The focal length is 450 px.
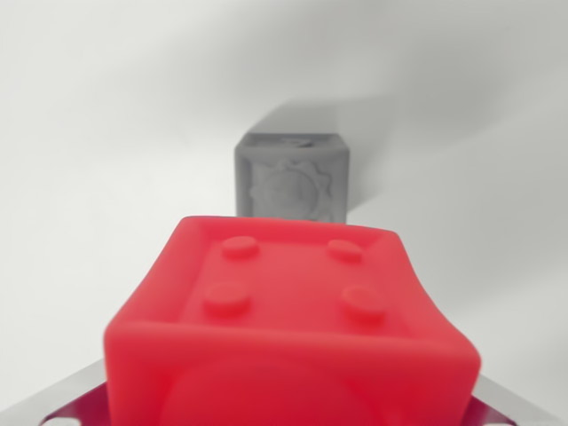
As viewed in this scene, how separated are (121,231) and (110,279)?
3.4 cm

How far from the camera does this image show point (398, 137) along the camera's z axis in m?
0.258

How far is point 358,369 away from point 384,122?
0.207 m

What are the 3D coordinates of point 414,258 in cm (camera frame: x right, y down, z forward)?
(7.7, 2.8, 28.1)

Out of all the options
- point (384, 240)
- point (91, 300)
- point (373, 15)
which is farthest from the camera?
point (91, 300)

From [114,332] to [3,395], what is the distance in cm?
32.3

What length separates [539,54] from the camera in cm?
24.4

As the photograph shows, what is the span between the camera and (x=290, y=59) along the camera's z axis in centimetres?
24.6

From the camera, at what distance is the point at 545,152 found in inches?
10.24

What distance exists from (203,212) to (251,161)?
74mm

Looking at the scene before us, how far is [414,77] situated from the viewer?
24.8 centimetres

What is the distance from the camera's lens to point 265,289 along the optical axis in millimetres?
79

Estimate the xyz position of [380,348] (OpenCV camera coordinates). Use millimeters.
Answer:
(13, 20, 67)

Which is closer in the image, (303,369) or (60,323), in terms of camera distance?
(303,369)

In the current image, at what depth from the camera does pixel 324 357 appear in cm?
6.7

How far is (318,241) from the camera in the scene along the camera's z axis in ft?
0.326

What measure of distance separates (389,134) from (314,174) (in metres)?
0.069

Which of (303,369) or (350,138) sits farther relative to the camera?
(350,138)

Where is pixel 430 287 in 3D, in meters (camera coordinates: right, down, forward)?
(0.089, 0.047, 0.287)

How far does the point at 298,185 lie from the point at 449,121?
103mm

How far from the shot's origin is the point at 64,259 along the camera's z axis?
0.283 metres

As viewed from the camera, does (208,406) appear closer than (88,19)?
Yes

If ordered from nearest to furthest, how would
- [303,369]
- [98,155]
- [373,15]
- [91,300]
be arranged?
[303,369], [373,15], [98,155], [91,300]
